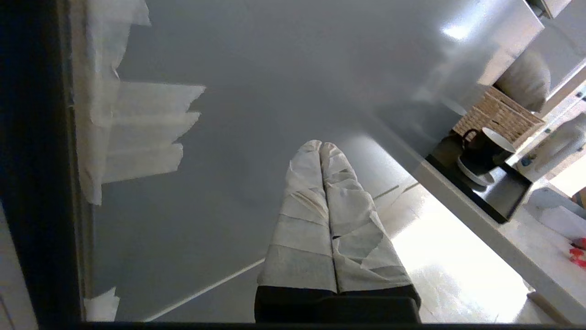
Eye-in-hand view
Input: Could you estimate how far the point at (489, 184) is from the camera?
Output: Estimated at 0.706 meters.
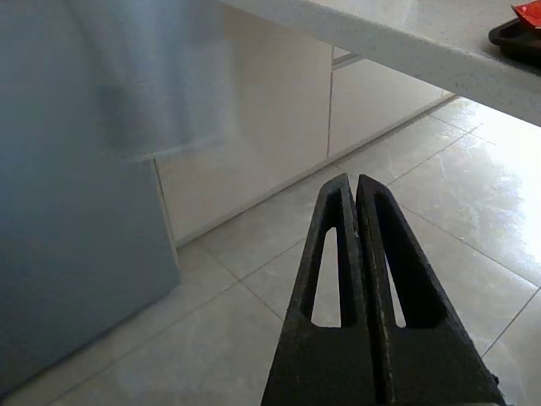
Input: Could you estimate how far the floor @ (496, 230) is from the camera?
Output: Estimated at 1.342 meters.
